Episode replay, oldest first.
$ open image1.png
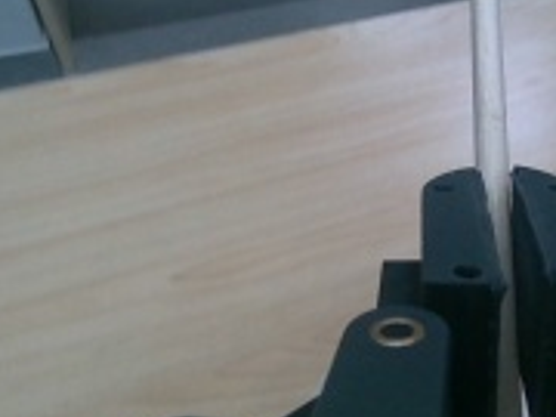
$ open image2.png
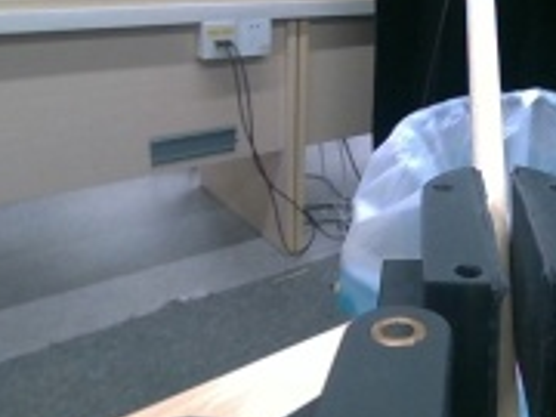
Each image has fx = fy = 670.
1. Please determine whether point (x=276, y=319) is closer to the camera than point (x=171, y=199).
yep
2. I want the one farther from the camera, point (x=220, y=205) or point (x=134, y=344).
point (x=220, y=205)
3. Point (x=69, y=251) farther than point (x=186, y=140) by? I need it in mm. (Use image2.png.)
approx. 307 millimeters
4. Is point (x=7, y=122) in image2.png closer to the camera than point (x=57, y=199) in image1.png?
nope
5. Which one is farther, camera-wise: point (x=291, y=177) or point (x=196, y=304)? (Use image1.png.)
point (x=291, y=177)
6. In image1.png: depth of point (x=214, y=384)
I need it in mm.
approx. 270 millimeters
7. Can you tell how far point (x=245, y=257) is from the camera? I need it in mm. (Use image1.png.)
approx. 315 millimeters
